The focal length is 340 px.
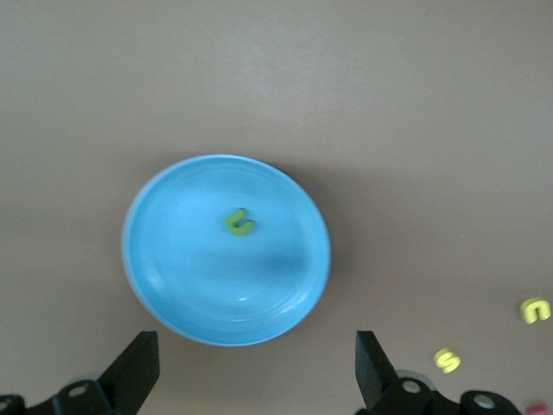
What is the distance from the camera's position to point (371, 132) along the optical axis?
1.030ft

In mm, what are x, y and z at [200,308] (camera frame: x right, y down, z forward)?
(-83, 103, 355)

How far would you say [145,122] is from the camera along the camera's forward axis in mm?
313

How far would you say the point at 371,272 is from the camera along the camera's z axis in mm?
351

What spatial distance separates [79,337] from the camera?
1.228 feet

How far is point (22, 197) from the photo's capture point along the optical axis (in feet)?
1.09

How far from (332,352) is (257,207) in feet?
0.62

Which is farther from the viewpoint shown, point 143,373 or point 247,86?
point 247,86

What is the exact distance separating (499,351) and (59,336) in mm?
499

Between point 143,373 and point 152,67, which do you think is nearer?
point 143,373

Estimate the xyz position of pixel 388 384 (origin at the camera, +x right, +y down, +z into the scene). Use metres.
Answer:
(0.037, 0.058, 0.112)

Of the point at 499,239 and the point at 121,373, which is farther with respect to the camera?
the point at 499,239

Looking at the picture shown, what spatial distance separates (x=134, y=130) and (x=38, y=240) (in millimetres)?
158

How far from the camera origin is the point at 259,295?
0.35 m

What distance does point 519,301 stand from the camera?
35.9cm

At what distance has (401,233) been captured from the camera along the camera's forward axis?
34.0 cm

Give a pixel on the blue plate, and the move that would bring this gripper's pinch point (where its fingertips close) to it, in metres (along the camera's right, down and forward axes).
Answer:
[174,286], offset (-0.099, 0.016, 0.184)

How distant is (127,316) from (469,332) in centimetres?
38.0
